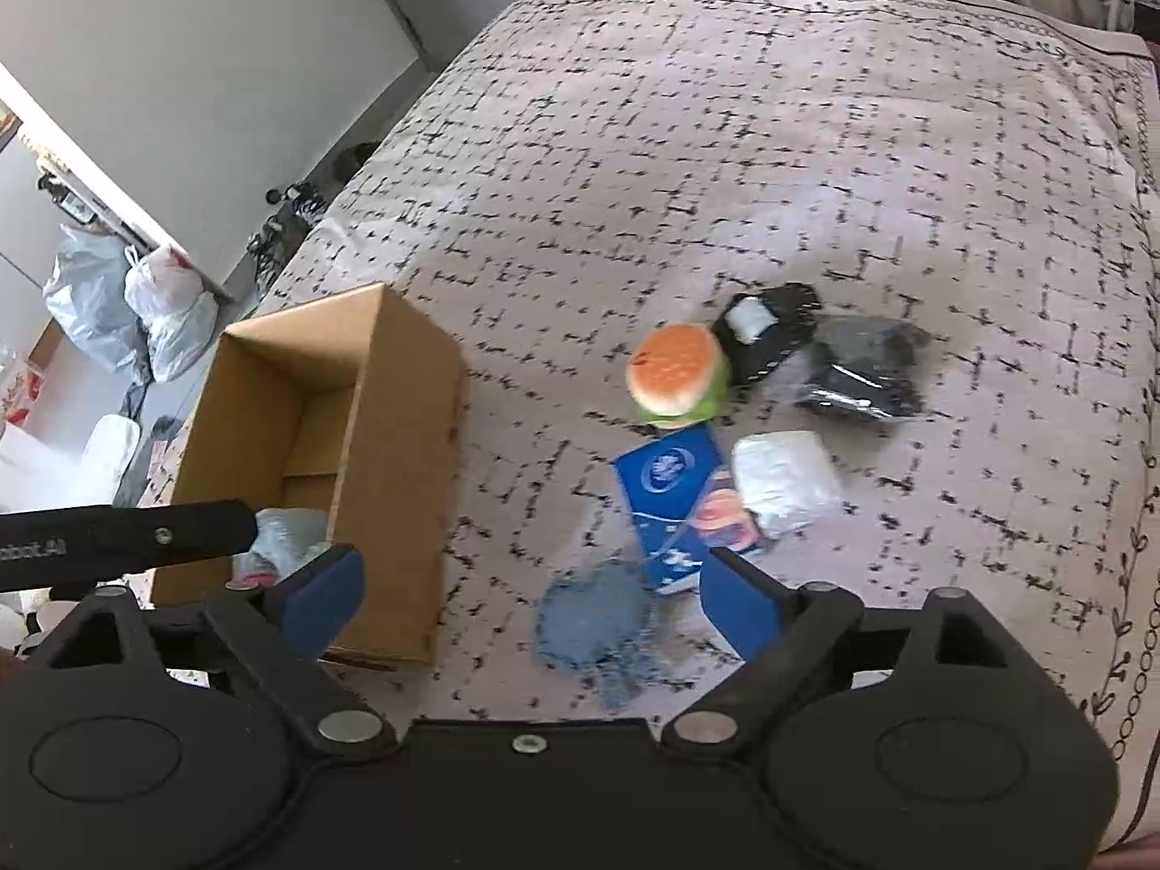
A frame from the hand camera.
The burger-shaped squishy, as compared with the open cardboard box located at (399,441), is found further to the right in the image.
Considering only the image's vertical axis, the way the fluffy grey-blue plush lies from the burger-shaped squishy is down.
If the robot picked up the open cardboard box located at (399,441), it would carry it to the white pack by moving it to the right in the frame.
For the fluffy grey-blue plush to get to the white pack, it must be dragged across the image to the right.
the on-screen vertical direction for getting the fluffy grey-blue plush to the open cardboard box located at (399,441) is up
